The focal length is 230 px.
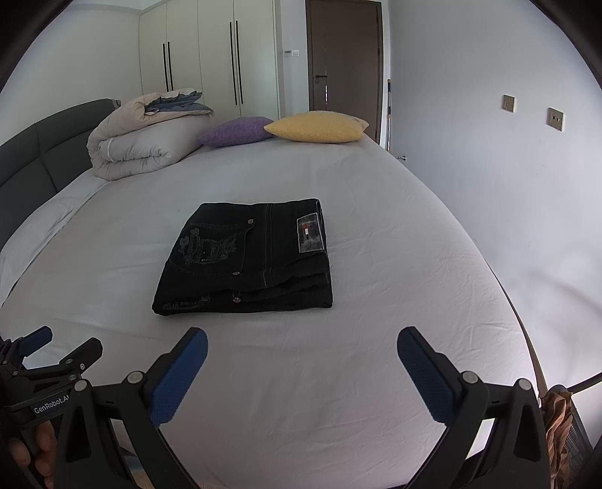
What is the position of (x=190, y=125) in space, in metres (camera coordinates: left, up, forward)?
(0.552, 0.682, 0.908)

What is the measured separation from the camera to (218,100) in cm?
199.9

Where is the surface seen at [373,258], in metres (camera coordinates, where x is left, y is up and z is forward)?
(-0.104, 0.005, 0.323)

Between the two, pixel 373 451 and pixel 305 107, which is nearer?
pixel 373 451

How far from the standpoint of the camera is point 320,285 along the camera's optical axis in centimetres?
26.1

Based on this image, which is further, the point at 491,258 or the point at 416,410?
the point at 491,258

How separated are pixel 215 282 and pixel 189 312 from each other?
1.99 inches

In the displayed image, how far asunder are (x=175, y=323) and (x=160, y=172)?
2.666 feet

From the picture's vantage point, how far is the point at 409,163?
1.975 m

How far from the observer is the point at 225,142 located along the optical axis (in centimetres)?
91.9

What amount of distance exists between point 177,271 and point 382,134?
3.022 metres

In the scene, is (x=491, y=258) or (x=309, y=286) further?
(x=491, y=258)

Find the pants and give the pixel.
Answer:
(248, 260)

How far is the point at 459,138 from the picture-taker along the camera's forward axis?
114.5cm

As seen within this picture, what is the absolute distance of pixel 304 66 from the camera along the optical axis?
2046mm

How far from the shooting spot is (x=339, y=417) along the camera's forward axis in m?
0.165

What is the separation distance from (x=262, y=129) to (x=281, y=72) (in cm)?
199.7

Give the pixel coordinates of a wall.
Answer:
[508,180]

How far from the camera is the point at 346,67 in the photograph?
2.046m
